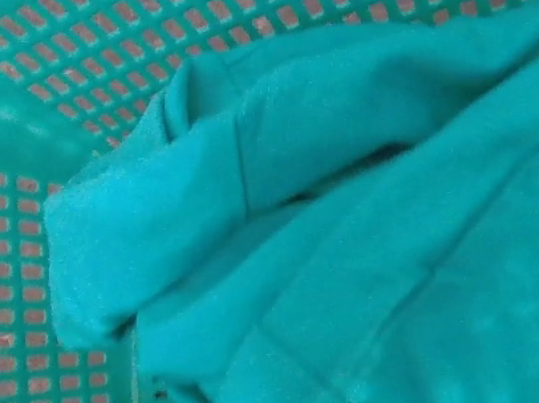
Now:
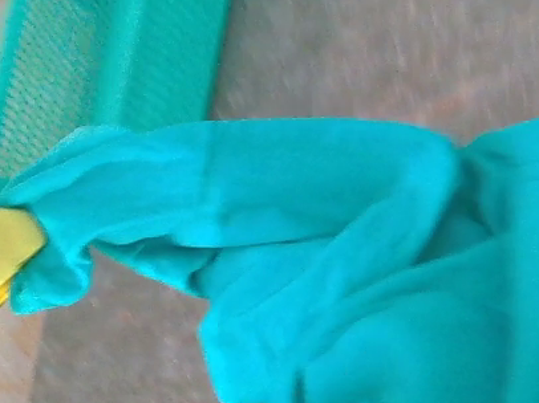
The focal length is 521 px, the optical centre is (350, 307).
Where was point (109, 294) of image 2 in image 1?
out of view
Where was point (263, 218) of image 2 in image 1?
out of view
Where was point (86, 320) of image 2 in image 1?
out of view
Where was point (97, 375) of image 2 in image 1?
out of view
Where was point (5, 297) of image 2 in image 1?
out of view
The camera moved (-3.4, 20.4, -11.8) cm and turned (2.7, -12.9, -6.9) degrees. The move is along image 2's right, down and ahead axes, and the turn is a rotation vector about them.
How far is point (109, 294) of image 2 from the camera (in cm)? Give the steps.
Match in image 1: out of view, so can't triangulate
Depth: about 55.0 cm
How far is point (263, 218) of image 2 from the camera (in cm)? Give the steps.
Match in image 1: out of view, so can't triangulate
Depth: about 22.6 cm
